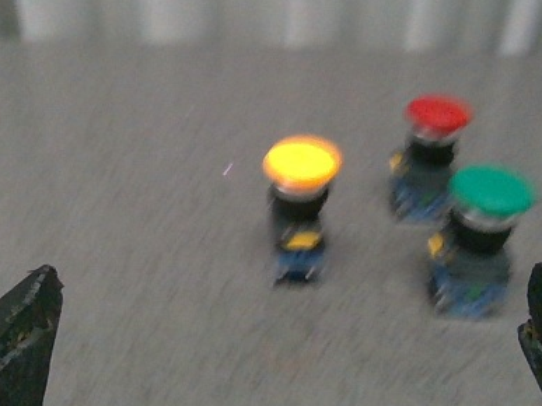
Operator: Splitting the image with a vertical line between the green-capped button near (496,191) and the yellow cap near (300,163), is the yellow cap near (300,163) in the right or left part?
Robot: left
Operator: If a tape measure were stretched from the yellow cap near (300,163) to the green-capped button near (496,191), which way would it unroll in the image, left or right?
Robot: right
